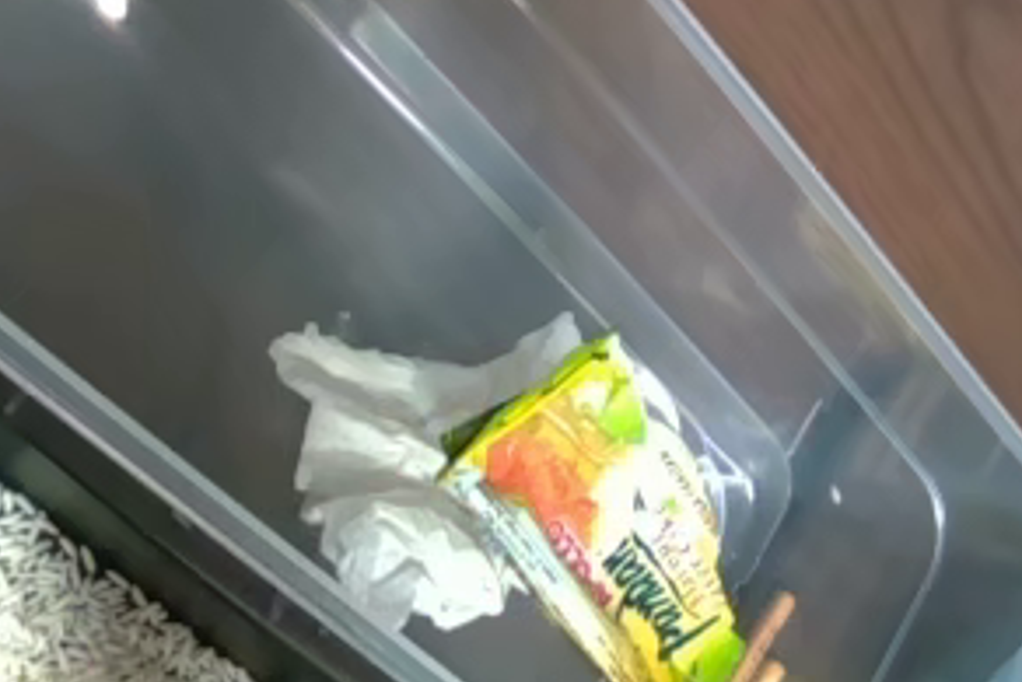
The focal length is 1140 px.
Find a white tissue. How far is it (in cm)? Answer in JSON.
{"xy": [386, 400], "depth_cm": 27.8}
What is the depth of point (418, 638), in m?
0.303
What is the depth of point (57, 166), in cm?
26.5
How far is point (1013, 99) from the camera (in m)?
0.429
